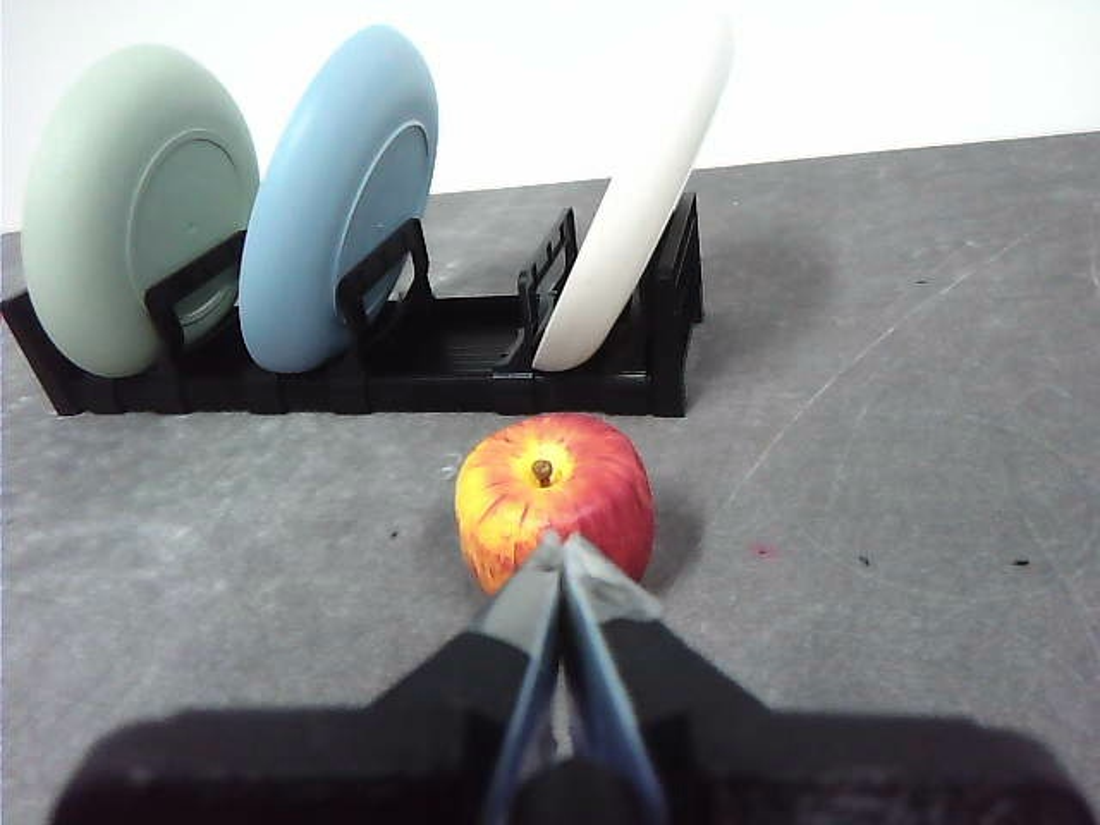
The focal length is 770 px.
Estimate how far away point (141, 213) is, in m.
0.41
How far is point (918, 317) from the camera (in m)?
0.44
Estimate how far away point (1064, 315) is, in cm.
41.8
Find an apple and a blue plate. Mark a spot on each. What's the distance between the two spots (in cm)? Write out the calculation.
Apple: at (562, 473), depth: about 26.9 cm
Blue plate: at (349, 172), depth: about 36.4 cm
Difference in the image plane: about 16.6 cm
Depth difference = 36.4 - 26.9 = 9.5 cm
Straight-line distance = sqrt(difference in the image plane^2 + depth difference^2) = sqrt(16.6^2 + 9.5^2) = 19.1 cm
